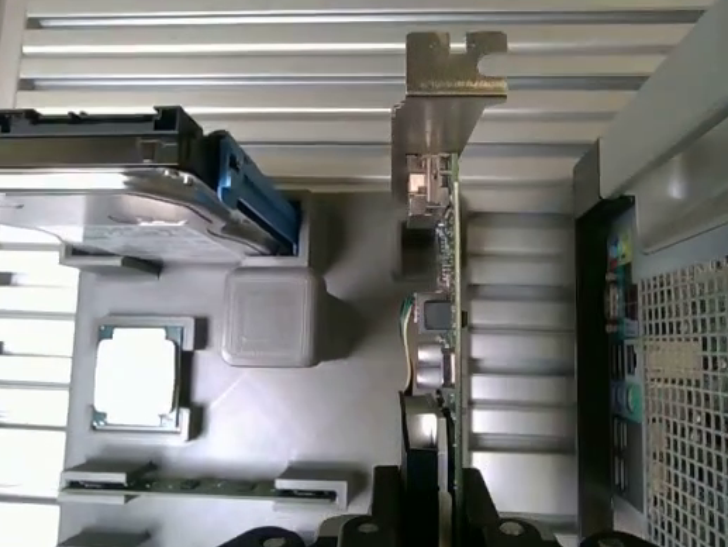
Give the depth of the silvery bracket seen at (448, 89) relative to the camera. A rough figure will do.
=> About 114 mm
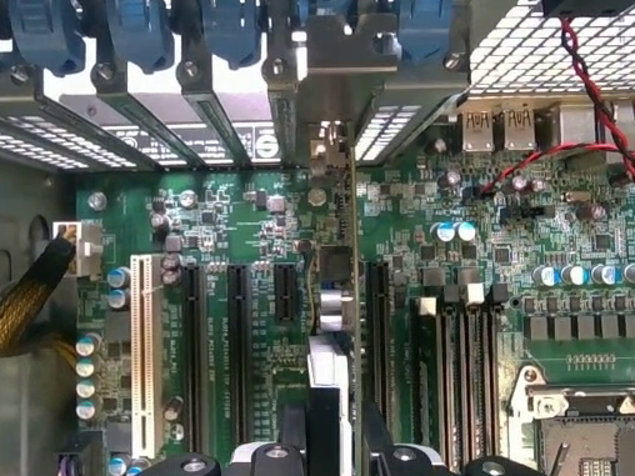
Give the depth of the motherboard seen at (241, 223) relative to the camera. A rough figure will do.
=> About 223 mm
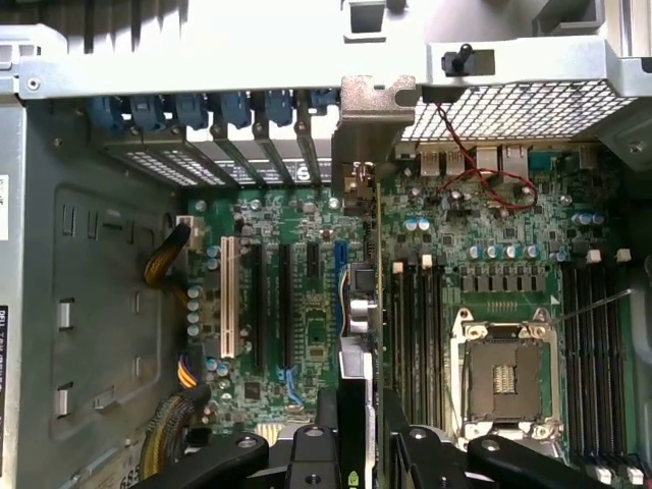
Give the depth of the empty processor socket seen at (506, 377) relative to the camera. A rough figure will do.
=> About 286 mm
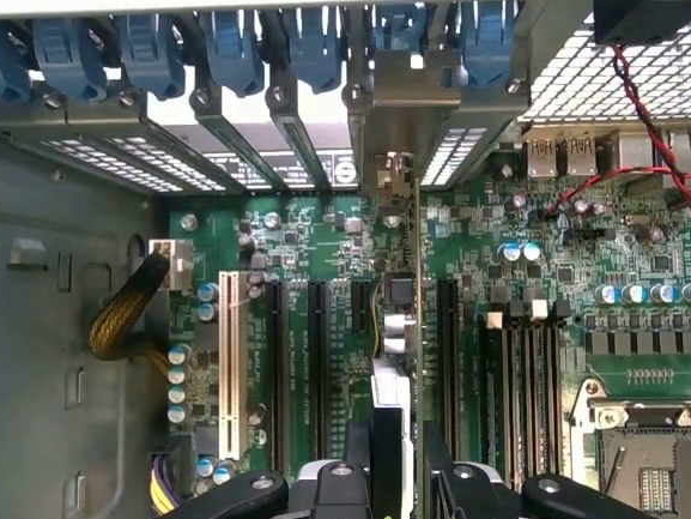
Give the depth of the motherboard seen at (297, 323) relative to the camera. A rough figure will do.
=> About 232 mm
